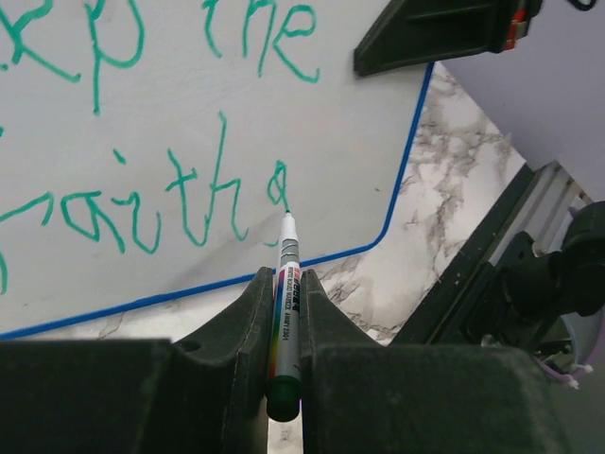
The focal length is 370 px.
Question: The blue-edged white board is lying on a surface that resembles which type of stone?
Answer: Marble

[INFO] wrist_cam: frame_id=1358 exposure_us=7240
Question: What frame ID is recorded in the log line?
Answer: Frame ID 1358

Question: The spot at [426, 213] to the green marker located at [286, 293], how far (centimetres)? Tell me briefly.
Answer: Approximately 32 cm.

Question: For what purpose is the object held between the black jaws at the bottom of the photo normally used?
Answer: It is normally used for writing or drawing.

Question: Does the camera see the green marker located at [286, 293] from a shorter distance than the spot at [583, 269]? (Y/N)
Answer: Y

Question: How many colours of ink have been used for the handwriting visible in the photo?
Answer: One colour of ink has been used.

